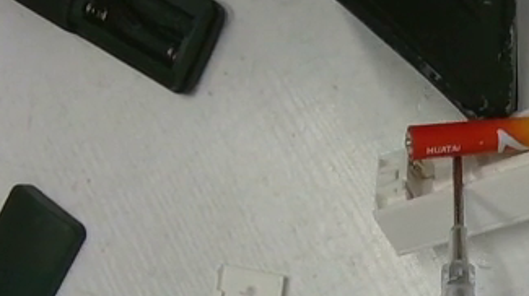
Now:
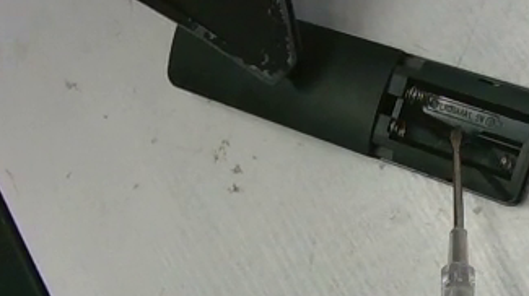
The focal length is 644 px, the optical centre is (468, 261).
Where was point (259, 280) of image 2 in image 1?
out of view
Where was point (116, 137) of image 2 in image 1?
out of view
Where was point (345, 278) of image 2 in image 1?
[57, 138]
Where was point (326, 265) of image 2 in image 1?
[42, 127]
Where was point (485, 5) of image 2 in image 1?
out of view
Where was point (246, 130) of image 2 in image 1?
out of view
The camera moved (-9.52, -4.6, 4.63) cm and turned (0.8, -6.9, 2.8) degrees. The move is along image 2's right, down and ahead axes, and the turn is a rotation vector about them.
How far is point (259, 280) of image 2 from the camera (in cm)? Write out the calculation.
In image 1: out of view, so can't triangulate
Estimated depth ≈ 25.1 cm
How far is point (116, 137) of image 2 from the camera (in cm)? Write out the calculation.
In image 1: out of view, so can't triangulate
Estimated depth ≈ 27.3 cm
